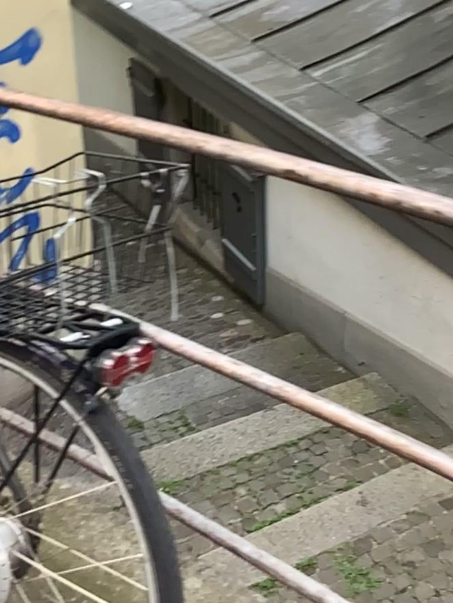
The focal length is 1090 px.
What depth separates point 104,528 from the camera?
2172 mm

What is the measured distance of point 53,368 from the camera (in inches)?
60.9

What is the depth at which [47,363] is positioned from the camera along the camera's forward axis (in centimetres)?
155

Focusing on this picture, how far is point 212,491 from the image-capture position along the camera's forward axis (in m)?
4.82

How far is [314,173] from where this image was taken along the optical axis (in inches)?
49.3
